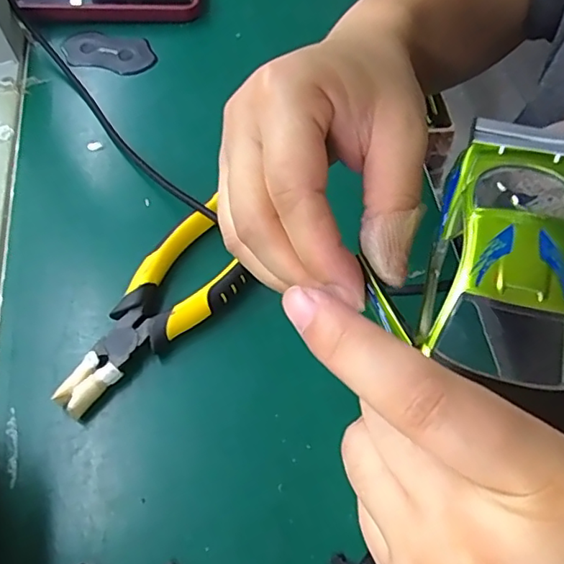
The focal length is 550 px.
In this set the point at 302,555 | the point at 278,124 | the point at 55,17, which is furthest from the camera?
the point at 55,17

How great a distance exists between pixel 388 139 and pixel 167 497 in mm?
219

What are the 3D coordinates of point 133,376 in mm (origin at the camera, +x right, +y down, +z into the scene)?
(-89, 56, 327)

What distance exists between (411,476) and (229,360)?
193 millimetres

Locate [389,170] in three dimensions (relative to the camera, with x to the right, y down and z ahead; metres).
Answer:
(0.038, -0.039, 0.192)

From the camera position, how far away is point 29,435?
0.310 metres

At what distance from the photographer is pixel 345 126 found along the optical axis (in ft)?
0.633

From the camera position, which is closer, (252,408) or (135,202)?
(252,408)

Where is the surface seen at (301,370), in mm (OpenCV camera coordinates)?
(11, 52, 329)

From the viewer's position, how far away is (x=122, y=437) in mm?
310

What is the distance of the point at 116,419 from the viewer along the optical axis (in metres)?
0.315

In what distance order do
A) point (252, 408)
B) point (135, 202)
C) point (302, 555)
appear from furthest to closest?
point (135, 202) > point (252, 408) > point (302, 555)

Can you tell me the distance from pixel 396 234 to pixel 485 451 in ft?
0.274

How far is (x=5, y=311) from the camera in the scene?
1.108 ft

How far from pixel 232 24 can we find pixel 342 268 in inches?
14.33

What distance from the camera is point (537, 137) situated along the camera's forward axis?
0.198m

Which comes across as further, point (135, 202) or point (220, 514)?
point (135, 202)

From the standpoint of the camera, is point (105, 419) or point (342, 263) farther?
point (105, 419)

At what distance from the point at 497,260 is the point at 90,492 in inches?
9.49

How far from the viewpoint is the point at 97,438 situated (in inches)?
12.18

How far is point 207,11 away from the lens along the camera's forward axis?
0.467 meters

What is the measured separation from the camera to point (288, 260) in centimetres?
19.1
